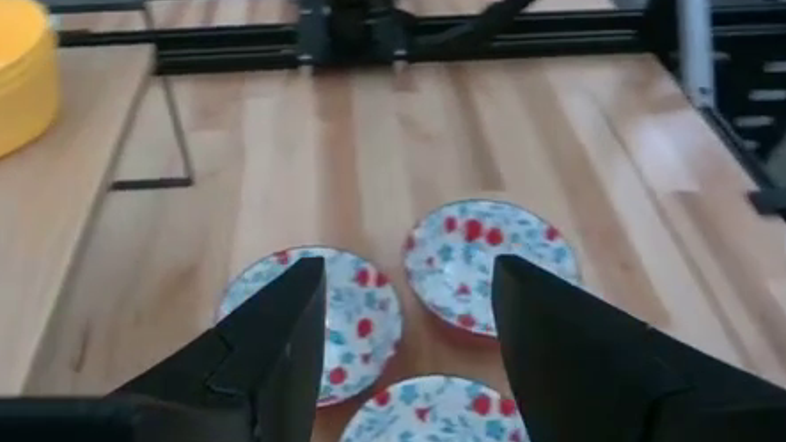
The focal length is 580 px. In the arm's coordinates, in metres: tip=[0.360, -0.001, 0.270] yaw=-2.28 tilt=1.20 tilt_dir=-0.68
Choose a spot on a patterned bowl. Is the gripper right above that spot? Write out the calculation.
Patterned bowl: at (478, 229)
Where the gripper would land: below the picture
Gap right in the picture ≈ 0.060 m
Gap up in the picture ≈ 0.244 m
Picture right, in the arm's axes = (cos(yaw), sin(yaw)) = (cos(-2.28), sin(-2.28)) = (-0.651, -0.759)
Picture up, in the arm's axes = (-sin(yaw), cos(yaw)) = (0.759, -0.651)
Move = gap right · picture right + gap up · picture up = 0.060 · (-0.651, -0.759) + 0.244 · (0.759, -0.651) = (0.146, -0.204) m
Target = tip + move = (0.360, -0.001) + (0.146, -0.204) = (0.506, -0.205) m
Length of the move = √(0.146² + (-0.204)²) = 0.251 m
Lined up (within 0.02 m)? 0.251 ≥ 0.02, so no
